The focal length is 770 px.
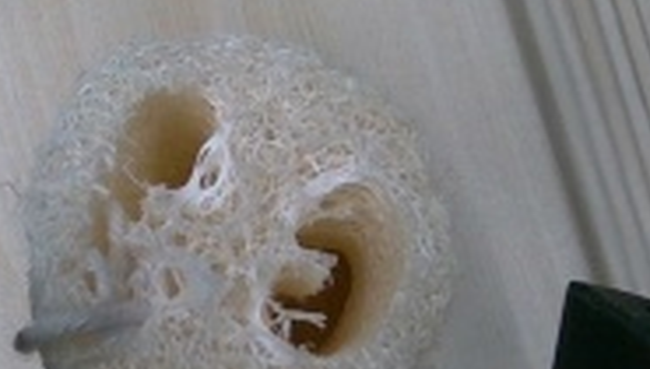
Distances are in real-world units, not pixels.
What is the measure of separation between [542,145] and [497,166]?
0.012 m

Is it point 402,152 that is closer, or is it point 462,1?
point 402,152

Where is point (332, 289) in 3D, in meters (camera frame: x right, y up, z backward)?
(0.001, -0.015, -0.108)

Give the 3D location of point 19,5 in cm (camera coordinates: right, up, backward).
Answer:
(-7.5, 4.4, -18.2)

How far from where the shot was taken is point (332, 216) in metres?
0.107

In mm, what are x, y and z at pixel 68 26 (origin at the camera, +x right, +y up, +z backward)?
(-62, 39, -182)

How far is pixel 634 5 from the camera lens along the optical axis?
19.8 centimetres

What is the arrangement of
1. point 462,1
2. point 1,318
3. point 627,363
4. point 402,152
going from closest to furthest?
point 627,363
point 402,152
point 1,318
point 462,1

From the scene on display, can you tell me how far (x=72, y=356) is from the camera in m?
0.092

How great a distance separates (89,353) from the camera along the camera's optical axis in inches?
3.62

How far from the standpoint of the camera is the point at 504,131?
0.191 m

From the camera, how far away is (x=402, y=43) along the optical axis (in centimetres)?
19.1

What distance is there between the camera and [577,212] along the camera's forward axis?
0.626 feet

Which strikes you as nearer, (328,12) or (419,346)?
(419,346)

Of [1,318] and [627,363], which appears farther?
[1,318]

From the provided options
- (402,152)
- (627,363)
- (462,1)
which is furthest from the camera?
(462,1)

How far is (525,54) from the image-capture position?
19.4 cm

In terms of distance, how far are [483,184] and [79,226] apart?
115 millimetres

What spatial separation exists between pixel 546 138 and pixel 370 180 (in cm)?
9.6

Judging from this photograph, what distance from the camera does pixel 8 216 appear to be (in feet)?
0.573

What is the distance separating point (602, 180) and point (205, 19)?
0.330 feet

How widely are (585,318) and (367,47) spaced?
10.7 centimetres
